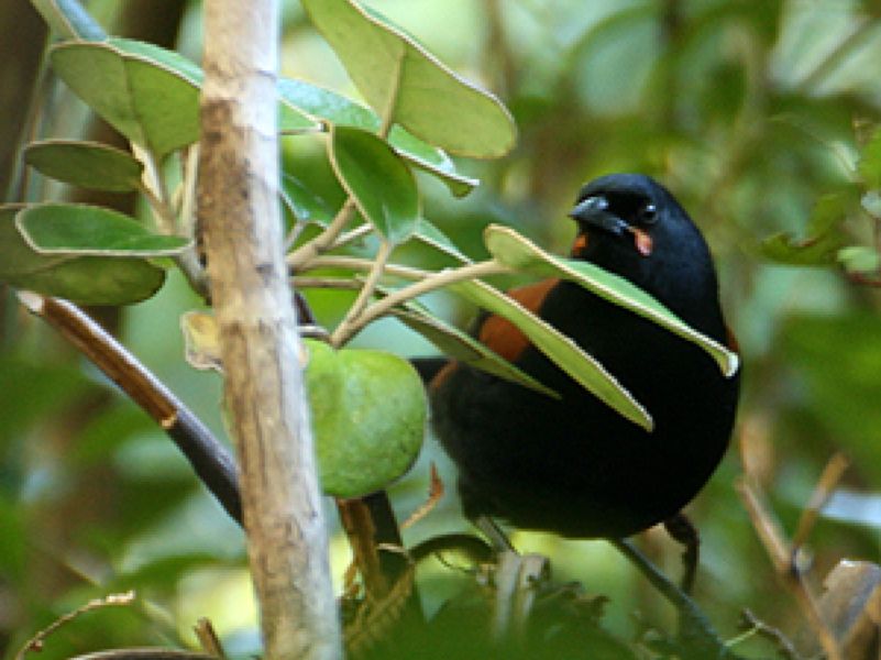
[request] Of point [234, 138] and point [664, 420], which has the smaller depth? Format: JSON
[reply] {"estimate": "point [234, 138]"}
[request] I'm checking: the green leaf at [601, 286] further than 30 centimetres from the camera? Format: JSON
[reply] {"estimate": true}
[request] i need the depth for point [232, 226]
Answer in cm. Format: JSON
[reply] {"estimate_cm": 51.3}
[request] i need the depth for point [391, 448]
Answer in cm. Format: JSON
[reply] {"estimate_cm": 58.1}
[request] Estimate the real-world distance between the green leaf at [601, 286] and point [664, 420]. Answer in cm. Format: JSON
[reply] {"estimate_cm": 27.8}
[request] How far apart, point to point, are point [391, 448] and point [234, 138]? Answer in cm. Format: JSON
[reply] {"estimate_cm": 11.3}
